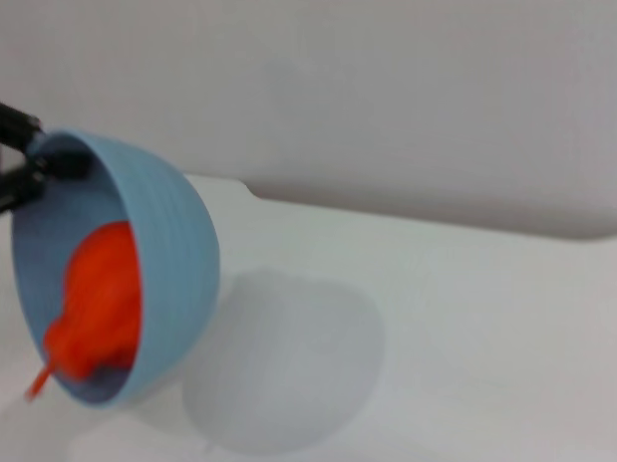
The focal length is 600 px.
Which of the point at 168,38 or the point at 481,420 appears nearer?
the point at 481,420

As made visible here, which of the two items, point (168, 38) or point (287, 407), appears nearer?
point (287, 407)

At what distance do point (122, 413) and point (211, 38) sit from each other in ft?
1.089

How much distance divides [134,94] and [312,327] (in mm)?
355

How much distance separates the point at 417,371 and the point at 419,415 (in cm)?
3.2

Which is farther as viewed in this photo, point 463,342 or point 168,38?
point 168,38

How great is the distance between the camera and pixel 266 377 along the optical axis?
16.66 inches

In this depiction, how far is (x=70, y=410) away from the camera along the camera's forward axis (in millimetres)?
461

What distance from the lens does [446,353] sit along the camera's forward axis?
40.0 cm

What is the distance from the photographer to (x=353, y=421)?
375 mm

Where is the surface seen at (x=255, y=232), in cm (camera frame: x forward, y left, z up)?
(57.1, 5.0, -0.1)

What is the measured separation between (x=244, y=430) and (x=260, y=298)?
4.84 inches

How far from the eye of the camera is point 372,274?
1.571 ft

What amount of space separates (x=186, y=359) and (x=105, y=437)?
0.076 m

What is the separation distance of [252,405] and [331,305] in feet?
0.322

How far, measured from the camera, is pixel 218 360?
450mm

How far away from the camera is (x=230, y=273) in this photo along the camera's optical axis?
0.531 meters

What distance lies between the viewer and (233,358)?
447 mm

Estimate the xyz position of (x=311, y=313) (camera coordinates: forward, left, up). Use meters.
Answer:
(0.461, -0.002, -0.063)

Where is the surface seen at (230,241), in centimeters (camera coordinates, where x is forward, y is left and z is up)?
(57.0, 7.3, -1.0)

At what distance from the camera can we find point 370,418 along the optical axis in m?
0.374
